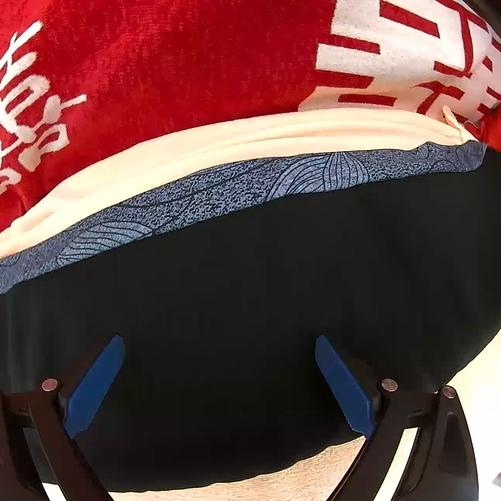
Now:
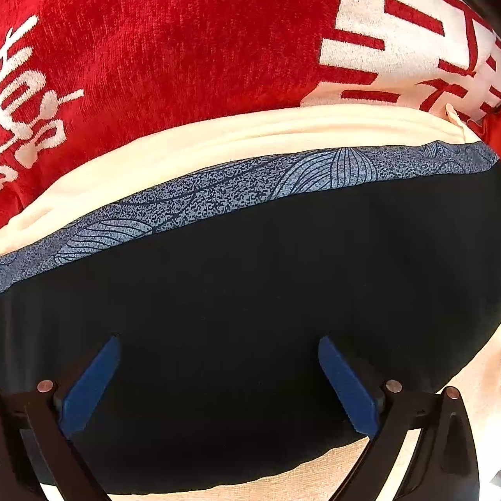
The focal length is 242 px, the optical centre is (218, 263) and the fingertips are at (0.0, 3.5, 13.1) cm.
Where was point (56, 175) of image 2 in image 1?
[58, 178]
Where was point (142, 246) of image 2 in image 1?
[142, 248]
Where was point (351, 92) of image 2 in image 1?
[348, 96]
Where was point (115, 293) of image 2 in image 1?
[113, 290]
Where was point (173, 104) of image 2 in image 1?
[173, 109]
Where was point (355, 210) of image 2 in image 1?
[348, 212]
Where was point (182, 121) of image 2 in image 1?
[182, 126]
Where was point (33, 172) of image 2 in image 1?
[36, 175]
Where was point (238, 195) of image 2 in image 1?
[235, 197]
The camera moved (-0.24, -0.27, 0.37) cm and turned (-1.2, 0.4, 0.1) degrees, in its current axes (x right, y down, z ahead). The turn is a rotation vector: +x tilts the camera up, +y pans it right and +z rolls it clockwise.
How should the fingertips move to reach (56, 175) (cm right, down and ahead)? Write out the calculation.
In image 1: (58, 178)
Lens distortion: too large to triangulate
Depth ≈ 19.1 cm
Right of the camera ≈ -16.3 cm
Down from the camera ≈ -8.9 cm
From the fingertips = (right, down, depth) − fingertips = (-16.3, -8.9, 19.1) − (0.0, 3.5, 13.1) = (-16.3, -12.4, 6.0) cm
Between the fingers? no
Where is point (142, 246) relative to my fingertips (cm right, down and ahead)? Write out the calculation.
In image 1: (142, 248)
Lens distortion: small
Corrected for the turn = (142, 248) rotated by (1.2, -0.4, -0.1) degrees = (140, 243)
Disparity in y = 243 − 246 = -3 px, too small to triangulate
Depth ≈ 15.8 cm
Right of the camera ≈ -5.1 cm
Down from the camera ≈ -1.2 cm
From the fingertips = (right, down, depth) − fingertips = (-5.1, -1.2, 15.8) − (0.0, 3.5, 13.1) = (-5.1, -4.7, 2.7) cm
Between the fingers? no
